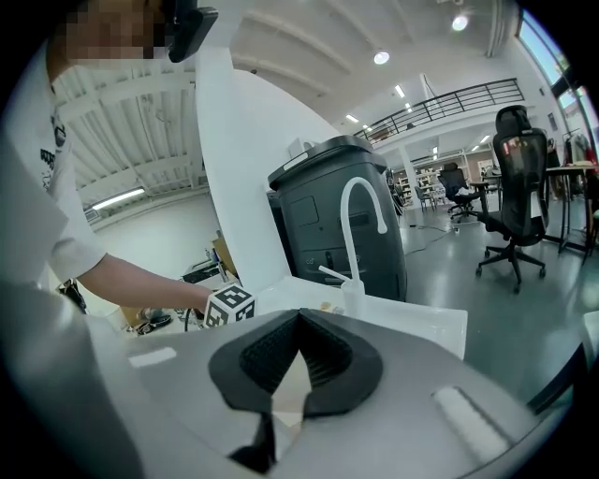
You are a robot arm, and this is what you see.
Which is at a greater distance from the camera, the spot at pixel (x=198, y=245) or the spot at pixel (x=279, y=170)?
The spot at pixel (x=198, y=245).
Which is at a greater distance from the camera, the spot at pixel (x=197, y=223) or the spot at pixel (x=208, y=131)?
The spot at pixel (x=197, y=223).
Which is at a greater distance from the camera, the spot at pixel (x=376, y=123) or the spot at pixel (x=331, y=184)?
The spot at pixel (x=376, y=123).
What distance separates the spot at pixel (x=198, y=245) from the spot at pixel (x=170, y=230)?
0.81m.
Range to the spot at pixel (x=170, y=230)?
2.74m.
